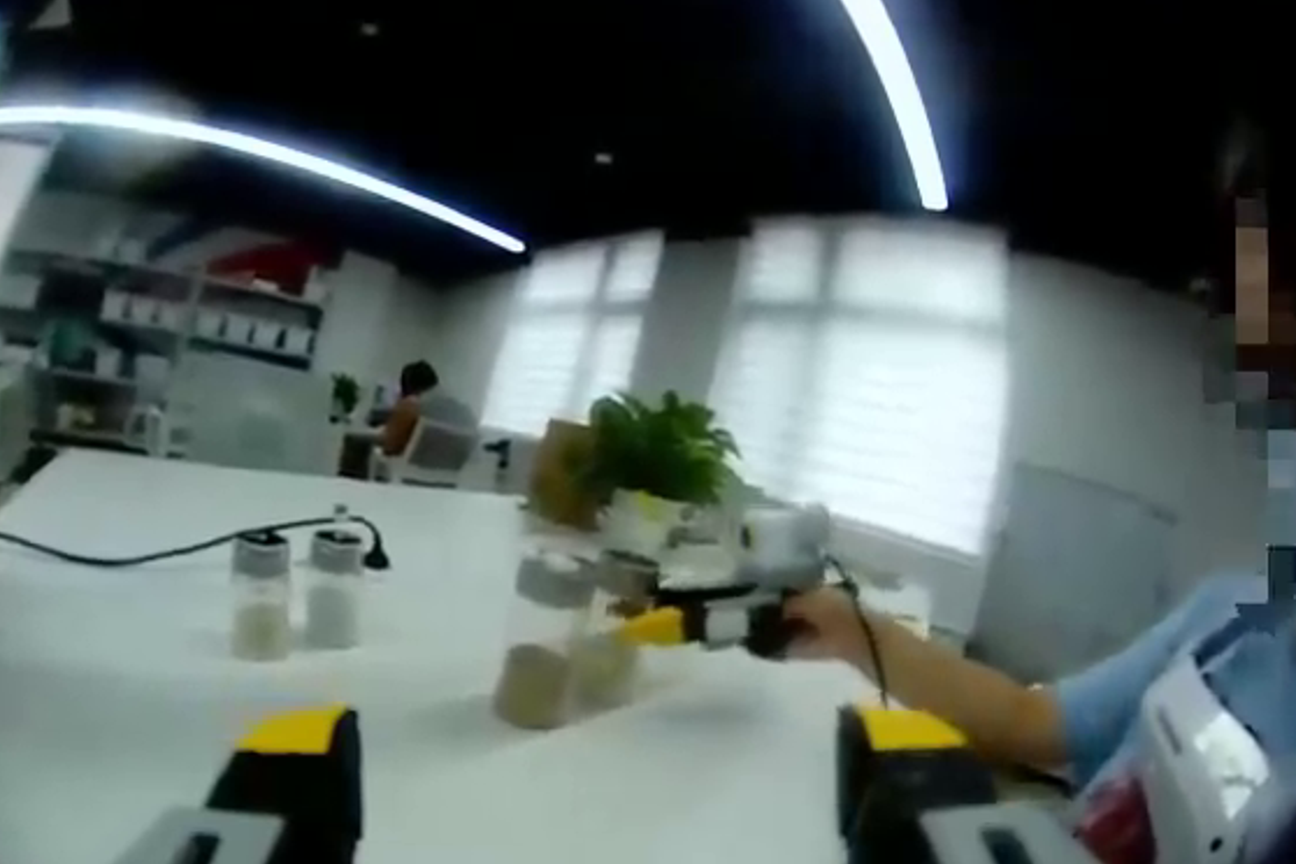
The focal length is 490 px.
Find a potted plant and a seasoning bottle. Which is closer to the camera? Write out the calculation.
Potted plant: pixel (651, 461), depth ≈ 105.8 cm
Seasoning bottle: pixel (258, 553), depth ≈ 27.6 cm
Comparison: 27.6 < 105.8
Closer: seasoning bottle
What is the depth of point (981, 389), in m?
1.82
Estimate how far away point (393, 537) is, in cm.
71.7
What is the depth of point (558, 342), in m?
3.88
